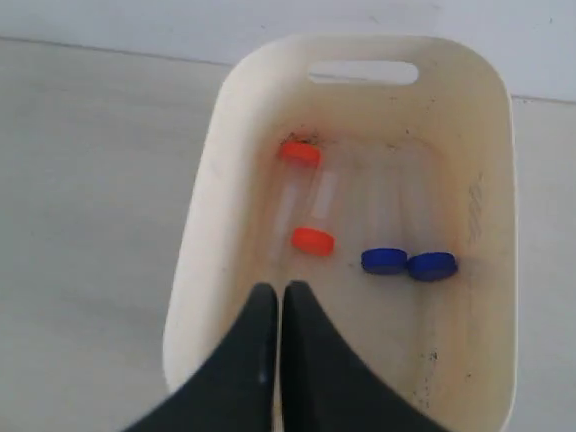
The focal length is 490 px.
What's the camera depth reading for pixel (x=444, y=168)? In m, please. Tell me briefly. About 0.408 m.
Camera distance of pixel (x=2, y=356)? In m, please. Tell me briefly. About 0.432 m.
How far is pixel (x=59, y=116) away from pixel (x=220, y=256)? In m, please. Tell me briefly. 0.282 m or so.
